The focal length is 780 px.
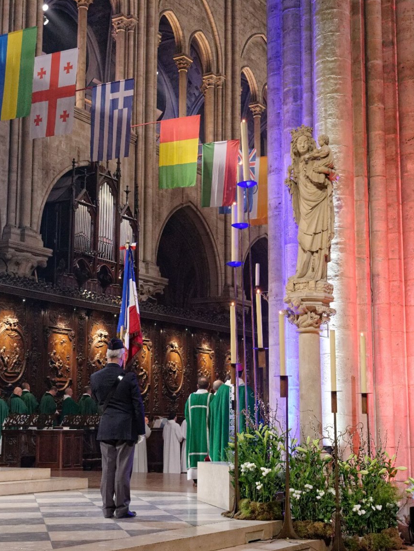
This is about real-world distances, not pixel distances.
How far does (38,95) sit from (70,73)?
2.66ft

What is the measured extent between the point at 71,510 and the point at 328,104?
237 inches

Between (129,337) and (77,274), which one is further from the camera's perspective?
(77,274)

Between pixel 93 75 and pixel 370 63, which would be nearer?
pixel 370 63

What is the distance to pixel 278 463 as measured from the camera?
7323 mm

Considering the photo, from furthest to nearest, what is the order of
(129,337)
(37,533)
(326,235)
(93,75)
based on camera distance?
(93,75) → (129,337) → (326,235) → (37,533)

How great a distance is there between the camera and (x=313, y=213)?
842 cm

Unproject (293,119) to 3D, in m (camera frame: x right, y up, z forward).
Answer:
(1.19, 2.15, 10.74)

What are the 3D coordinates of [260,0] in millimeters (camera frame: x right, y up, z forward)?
(2057, 10649, 30195)

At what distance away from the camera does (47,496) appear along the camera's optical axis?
9.01 metres

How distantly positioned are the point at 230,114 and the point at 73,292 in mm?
10865

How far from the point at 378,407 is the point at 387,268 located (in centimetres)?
188

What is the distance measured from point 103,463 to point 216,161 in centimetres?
947

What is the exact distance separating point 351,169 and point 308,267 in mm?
2230

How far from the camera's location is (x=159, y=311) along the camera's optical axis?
21959mm

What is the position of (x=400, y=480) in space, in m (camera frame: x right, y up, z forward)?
(2.53, -2.69, 10.22)

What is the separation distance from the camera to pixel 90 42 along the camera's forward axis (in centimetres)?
2758

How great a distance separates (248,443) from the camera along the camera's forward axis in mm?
7542

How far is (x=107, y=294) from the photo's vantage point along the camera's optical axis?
20581 mm

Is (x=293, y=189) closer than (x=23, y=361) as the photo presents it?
Yes

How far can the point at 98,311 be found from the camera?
1981 cm

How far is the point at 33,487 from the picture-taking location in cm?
951

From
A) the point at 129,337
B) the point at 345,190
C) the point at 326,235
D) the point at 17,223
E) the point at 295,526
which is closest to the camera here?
the point at 295,526
